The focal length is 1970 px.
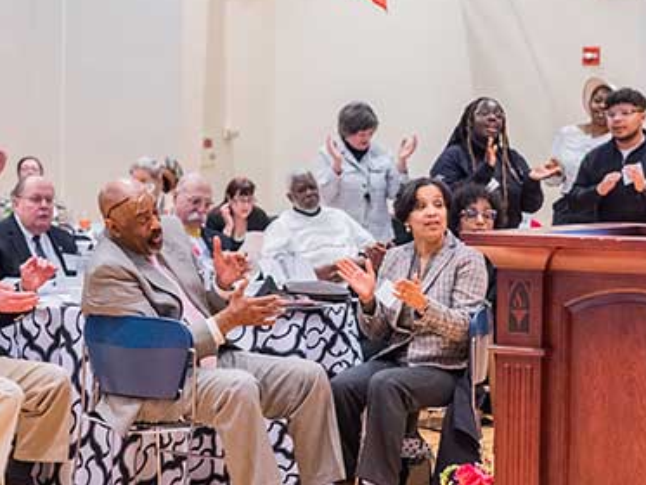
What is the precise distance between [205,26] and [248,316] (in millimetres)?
6729

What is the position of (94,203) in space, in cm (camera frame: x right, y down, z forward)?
(-147, -25, 1269)

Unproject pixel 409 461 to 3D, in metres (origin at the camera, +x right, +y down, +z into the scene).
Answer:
(0.30, 0.75, 6.73)

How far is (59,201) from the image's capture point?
11943mm

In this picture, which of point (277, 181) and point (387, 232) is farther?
point (277, 181)

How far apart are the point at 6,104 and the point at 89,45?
66 cm

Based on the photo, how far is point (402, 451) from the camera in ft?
22.0

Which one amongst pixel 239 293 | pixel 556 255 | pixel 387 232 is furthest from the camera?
pixel 387 232

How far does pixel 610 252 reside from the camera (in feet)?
14.5

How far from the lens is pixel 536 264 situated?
4543 millimetres

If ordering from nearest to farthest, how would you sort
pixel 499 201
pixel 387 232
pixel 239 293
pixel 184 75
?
pixel 239 293, pixel 499 201, pixel 387 232, pixel 184 75

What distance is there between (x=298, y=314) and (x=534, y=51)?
20.0 ft

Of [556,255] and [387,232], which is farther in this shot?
[387,232]

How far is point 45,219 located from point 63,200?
4.66 m

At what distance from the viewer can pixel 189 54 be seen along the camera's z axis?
495 inches

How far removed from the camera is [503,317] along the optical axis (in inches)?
181

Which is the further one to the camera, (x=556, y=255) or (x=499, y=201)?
(x=499, y=201)

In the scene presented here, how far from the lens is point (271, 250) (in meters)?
9.22

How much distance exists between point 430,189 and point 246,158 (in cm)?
654

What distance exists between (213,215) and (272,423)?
4.04m

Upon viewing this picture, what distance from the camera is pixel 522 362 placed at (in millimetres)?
4543

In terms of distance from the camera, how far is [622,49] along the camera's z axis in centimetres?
1251

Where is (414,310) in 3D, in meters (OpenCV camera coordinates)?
(0.31, 0.23, 6.65)
